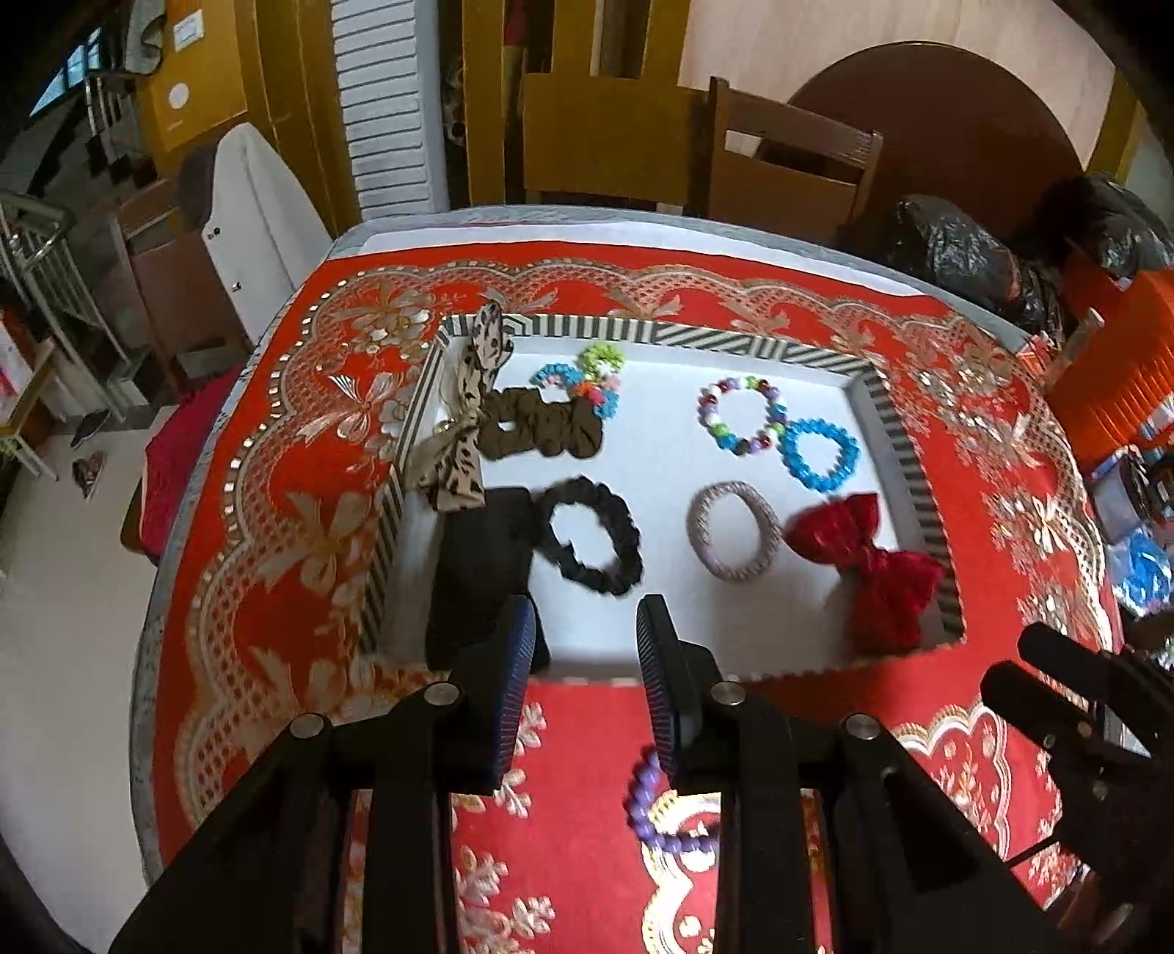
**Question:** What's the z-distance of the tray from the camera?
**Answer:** It's 22.7 centimeters away.

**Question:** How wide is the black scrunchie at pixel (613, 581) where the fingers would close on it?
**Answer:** Just about 5.3 centimeters.

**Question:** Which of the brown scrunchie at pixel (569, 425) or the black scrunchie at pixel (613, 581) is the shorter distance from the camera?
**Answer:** The black scrunchie is closest.

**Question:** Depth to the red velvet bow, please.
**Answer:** Approximately 24.3 centimeters.

